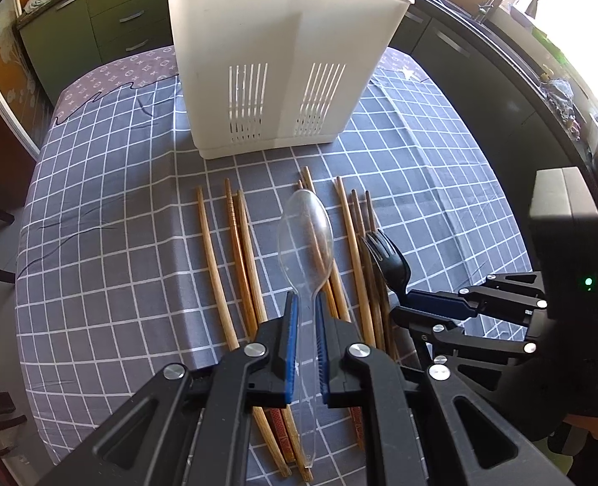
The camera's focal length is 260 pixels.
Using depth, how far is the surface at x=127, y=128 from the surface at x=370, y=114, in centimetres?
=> 27.3 cm
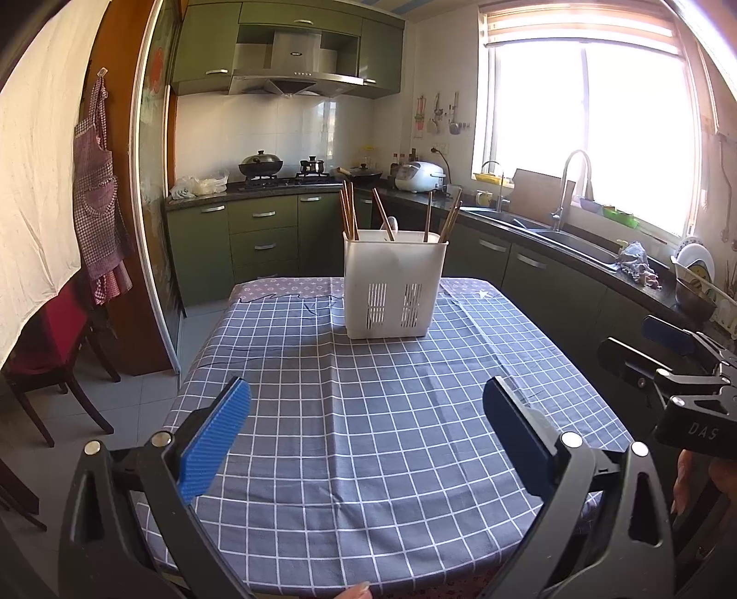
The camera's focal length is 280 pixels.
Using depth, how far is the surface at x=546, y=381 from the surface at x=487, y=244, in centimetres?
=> 78.5 cm
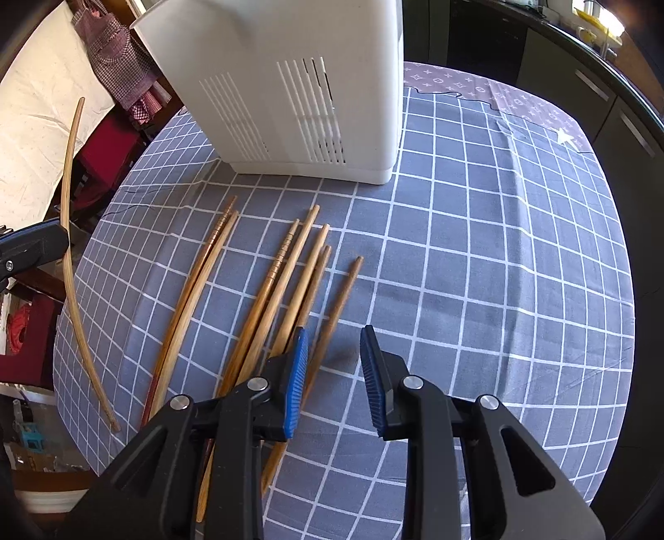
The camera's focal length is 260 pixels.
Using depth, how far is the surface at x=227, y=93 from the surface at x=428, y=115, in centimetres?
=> 17.4 cm
